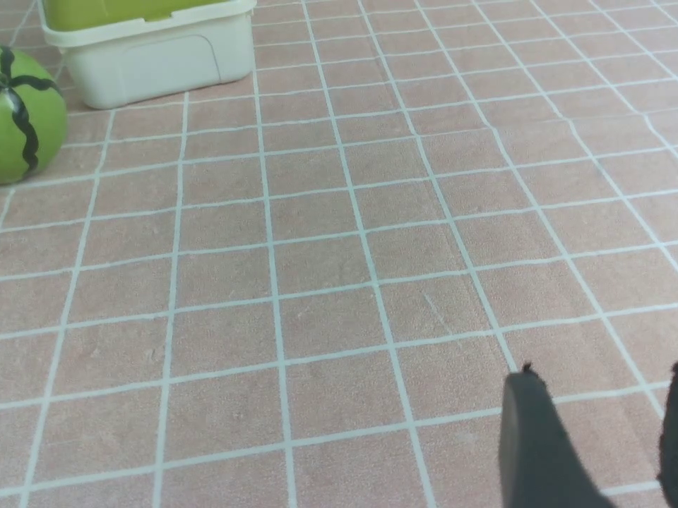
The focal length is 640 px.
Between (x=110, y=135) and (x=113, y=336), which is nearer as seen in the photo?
(x=113, y=336)

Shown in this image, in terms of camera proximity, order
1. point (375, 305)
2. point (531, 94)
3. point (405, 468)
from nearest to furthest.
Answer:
point (405, 468)
point (375, 305)
point (531, 94)

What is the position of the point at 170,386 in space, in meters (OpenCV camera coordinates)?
(-0.069, 0.054, 0.263)

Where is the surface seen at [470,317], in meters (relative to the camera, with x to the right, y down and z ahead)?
(0.056, 0.027, 0.271)

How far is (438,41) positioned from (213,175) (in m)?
0.205

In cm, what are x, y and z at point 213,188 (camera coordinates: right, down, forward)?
(-7.1, -3.7, 36.5)

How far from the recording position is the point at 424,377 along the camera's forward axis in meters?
0.251

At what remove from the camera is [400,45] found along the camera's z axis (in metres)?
0.470

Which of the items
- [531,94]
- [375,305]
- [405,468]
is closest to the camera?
[405,468]

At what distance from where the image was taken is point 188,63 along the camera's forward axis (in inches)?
17.25

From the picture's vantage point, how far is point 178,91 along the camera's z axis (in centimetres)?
45.2

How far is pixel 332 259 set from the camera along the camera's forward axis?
309 mm

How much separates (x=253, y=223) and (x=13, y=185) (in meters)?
0.156

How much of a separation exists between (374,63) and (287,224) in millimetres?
179

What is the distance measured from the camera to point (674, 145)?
347mm

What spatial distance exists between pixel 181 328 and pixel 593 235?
195 millimetres

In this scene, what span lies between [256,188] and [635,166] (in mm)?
204

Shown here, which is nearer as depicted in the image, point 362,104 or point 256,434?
point 256,434

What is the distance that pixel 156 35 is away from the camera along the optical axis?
41.8 centimetres

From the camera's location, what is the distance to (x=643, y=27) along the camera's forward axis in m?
0.454

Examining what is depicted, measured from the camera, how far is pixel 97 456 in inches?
9.56

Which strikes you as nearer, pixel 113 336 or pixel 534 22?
pixel 113 336

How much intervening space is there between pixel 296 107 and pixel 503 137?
0.137 metres
